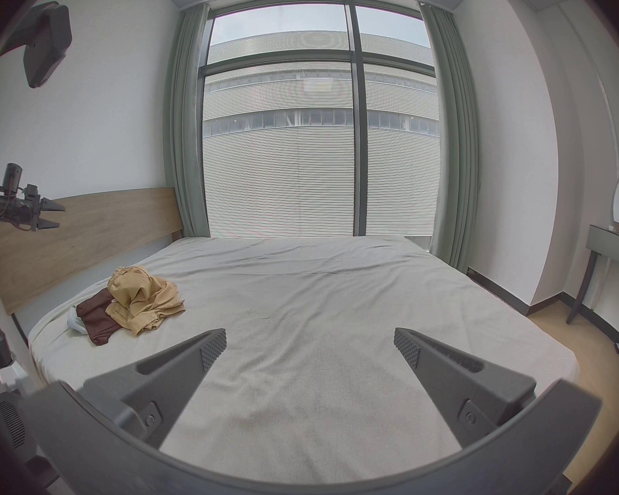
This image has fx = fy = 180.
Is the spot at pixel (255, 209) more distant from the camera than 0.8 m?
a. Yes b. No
a
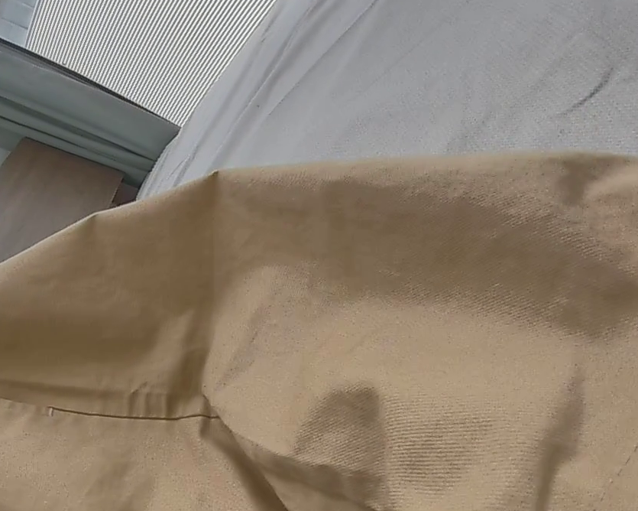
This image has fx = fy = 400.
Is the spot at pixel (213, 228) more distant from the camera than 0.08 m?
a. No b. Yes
b
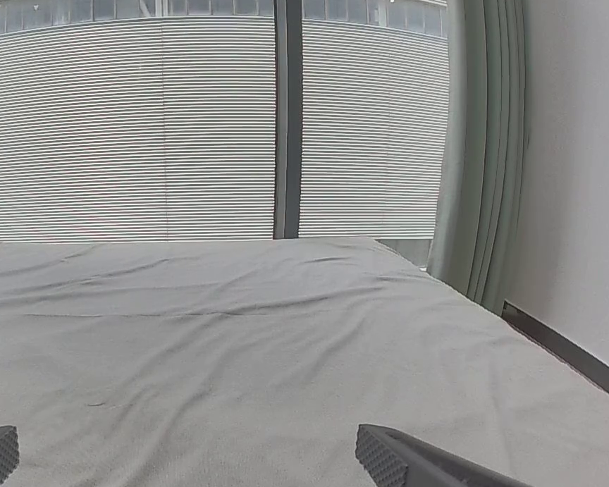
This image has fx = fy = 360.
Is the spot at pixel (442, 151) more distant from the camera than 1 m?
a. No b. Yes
b
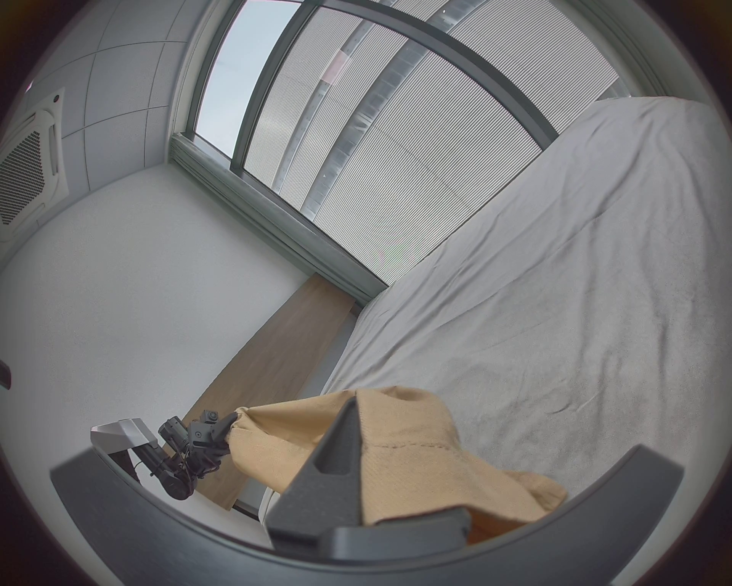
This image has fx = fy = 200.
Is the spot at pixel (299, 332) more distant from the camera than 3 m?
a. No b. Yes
a
